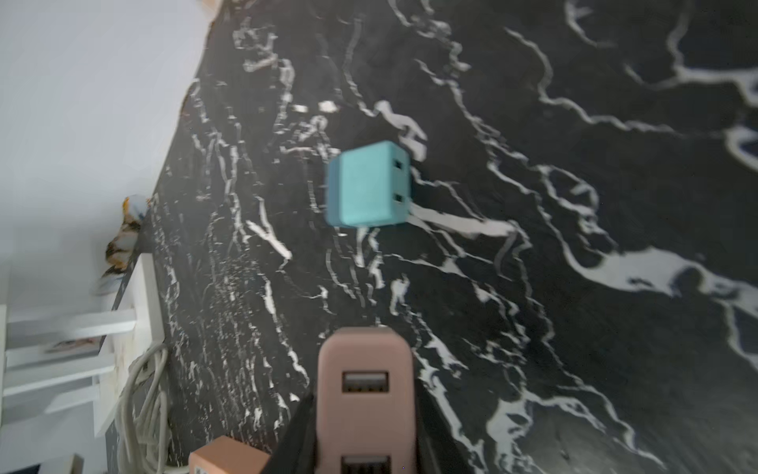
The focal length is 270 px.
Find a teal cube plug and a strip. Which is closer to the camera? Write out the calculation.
Teal cube plug: at (370, 185), depth ≈ 14.9 cm
Strip: at (227, 455), depth ≈ 24.2 cm
Depths: 14.9 < 24.2
Answer: teal cube plug
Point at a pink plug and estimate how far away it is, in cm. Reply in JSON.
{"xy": [365, 398], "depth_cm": 7.2}
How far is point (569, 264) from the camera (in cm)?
11.4
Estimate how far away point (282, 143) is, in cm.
24.7
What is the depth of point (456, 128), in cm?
14.9
